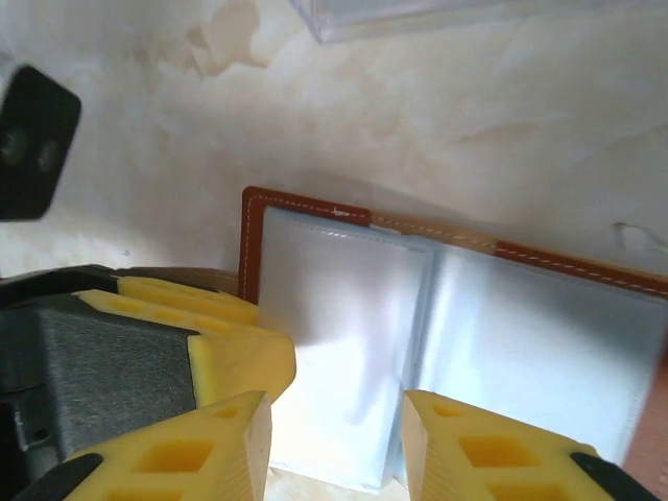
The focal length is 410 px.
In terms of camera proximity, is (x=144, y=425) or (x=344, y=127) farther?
(x=344, y=127)

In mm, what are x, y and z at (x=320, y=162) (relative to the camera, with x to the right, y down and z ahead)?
(-5, -35, 154)

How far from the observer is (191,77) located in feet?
0.584

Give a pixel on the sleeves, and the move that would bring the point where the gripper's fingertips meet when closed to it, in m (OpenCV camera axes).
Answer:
(343,335), offset (0.003, -0.005, 0.059)

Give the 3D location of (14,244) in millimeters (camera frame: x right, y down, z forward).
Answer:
(-232, -7, 295)

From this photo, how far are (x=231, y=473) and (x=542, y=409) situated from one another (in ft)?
0.359

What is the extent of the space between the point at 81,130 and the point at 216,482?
232mm

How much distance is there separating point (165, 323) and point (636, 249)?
131mm

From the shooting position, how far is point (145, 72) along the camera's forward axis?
7.54 inches

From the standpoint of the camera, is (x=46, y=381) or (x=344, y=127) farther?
(x=344, y=127)

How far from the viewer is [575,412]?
0.417 feet

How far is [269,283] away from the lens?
0.167 metres

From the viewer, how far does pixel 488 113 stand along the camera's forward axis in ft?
0.401

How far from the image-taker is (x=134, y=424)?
0.336 feet

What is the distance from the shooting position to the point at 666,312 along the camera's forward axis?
110 mm

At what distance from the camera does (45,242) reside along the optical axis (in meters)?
0.272

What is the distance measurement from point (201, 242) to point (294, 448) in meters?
0.103
